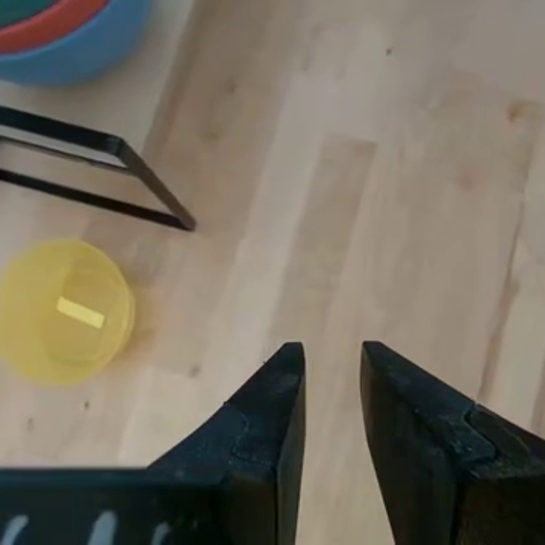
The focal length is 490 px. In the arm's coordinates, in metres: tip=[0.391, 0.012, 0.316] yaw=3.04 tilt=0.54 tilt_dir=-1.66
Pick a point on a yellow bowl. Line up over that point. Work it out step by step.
Yellow bowl: pixel (62, 305)
Going straight down, the gripper lands at: (309, 371)
Error right in the picture ≈ -0.221 m
Error up in the picture ≈ 0.059 m
Picture right, in the arm's axes = (cos(yaw), sin(yaw)) = (cos(3.04), sin(3.04)) = (-0.995, 0.101)
Picture up, in the arm's axes = (-sin(yaw), cos(yaw)) = (-0.101, -0.995)
Move = error right × picture right + error up × picture up = -0.221 × (-0.995, 0.101) + 0.059 × (-0.101, -0.995) = (0.214, -0.081) m
New position = tip + move = (0.391, 0.012) + (0.214, -0.081) = (0.605, -0.069) m
Distance to move = √(0.214² + (-0.081)²) = 0.229 m
Lined up to begin with (within 0.02 m)? 0.229 ≥ 0.02, so no
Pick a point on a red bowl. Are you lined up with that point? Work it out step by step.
Red bowl: pixel (38, 31)
Going straight down, the gripper lands at: (309, 371)
Error right in the picture ≈ -0.134 m
Error up in the picture ≈ 0.160 m
Picture right, in the arm's axes = (cos(yaw), sin(yaw)) = (cos(3.04), sin(3.04)) = (-0.995, 0.101)
Picture up, in the arm's axes = (-sin(yaw), cos(yaw)) = (-0.101, -0.995)
Move = error right × picture right + error up × picture up = -0.134 × (-0.995, 0.101) + 0.160 × (-0.101, -0.995) = (0.117, -0.173) m
New position = tip + move = (0.391, 0.012) + (0.117, -0.173) = (0.508, -0.161) m
Distance to move = √(0.117² + (-0.173)²) = 0.209 m
Lined up (within 0.02 m)? 0.209 ≥ 0.02, so no
